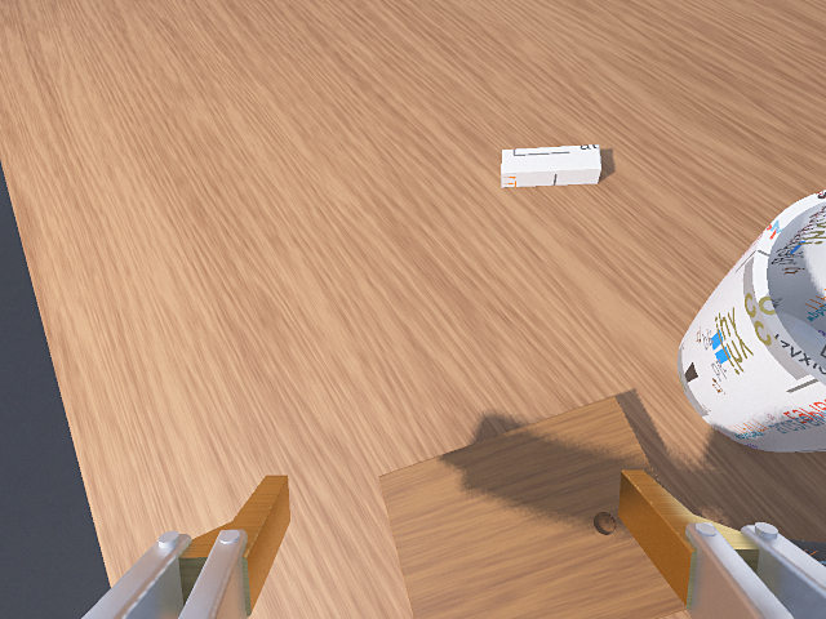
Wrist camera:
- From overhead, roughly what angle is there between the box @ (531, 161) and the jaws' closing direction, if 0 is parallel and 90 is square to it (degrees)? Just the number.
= 6
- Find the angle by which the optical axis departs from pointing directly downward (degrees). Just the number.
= 26
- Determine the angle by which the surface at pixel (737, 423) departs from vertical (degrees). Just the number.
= 5
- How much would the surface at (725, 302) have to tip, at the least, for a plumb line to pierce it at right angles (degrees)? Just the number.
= 89
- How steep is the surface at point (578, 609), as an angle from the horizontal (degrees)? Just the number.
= 0
